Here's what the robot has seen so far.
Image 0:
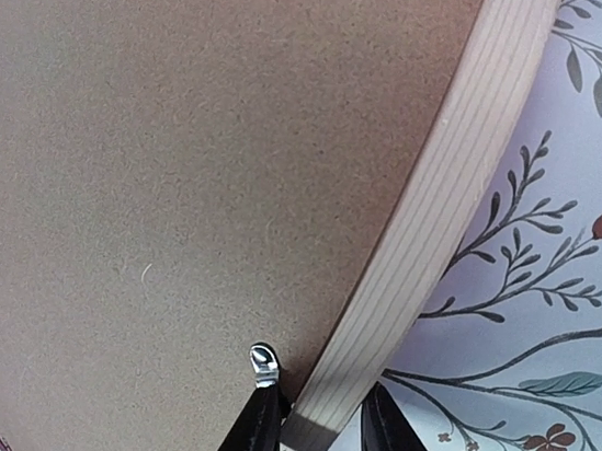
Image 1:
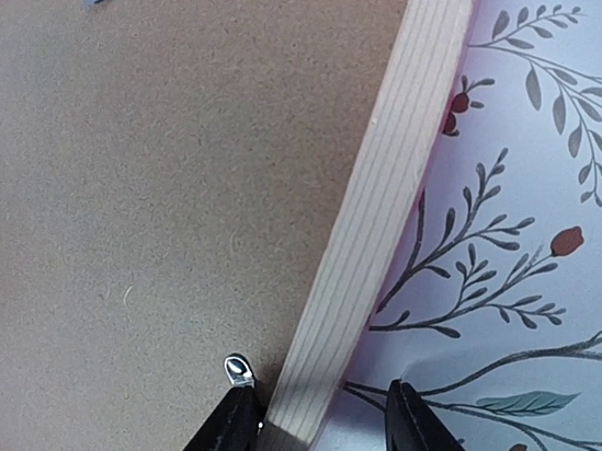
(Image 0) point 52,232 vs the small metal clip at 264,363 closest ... The small metal clip at 264,363.
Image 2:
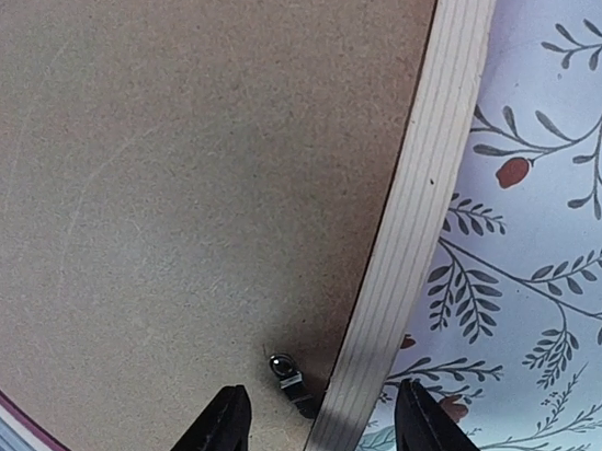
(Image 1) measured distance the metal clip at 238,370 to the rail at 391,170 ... 71 millimeters.
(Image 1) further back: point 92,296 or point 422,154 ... Point 92,296.
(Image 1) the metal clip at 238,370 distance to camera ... 104 millimeters.
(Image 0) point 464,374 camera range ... 92 millimeters.
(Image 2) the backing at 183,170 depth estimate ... 107 millimeters.
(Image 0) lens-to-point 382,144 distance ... 86 millimeters.
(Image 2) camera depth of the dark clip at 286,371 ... 109 millimeters.
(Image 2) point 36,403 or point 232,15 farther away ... Point 36,403.
